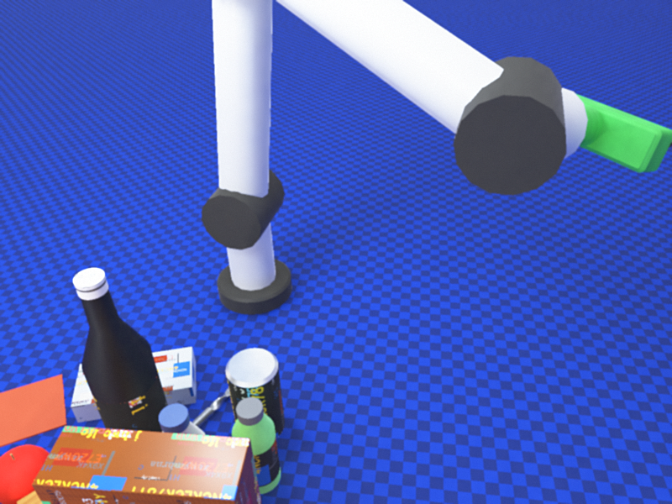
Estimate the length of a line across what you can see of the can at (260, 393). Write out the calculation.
Physical size ≈ 6.2 cm
Opposite edges: (231, 397), (280, 391)
Size in pixels = √((280 - 231)² + (397 - 391)²) = 49 px
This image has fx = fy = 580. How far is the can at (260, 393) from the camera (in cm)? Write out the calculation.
Distance from the camera = focal length × physical size / size in pixels = 580 × 6.2 / 49 = 73.4 cm
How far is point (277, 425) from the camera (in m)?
0.768
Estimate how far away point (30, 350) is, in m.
0.929
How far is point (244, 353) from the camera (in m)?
0.746
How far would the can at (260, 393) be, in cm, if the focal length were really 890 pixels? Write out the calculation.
Distance from the camera = focal length × physical size / size in pixels = 890 × 6.2 / 49 = 112.6 cm
